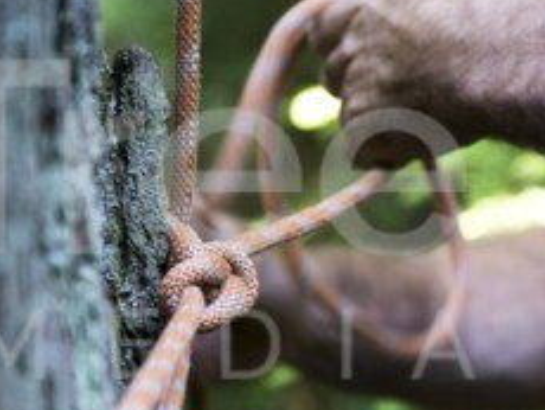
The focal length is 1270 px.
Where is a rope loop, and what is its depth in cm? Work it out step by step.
Position in the image: (209, 276)
Edges: (169, 223), (249, 309)
Apparent span = √((249 − 169)² + (309 − 223)²) = 117 px
Physical span ≈ 5.7 cm
Distance = focal length × physical span / apparent span = 1270 × 5.7 / 117 = 61.9 cm
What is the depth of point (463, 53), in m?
0.739
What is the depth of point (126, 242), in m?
0.598
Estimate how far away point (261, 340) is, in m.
0.894
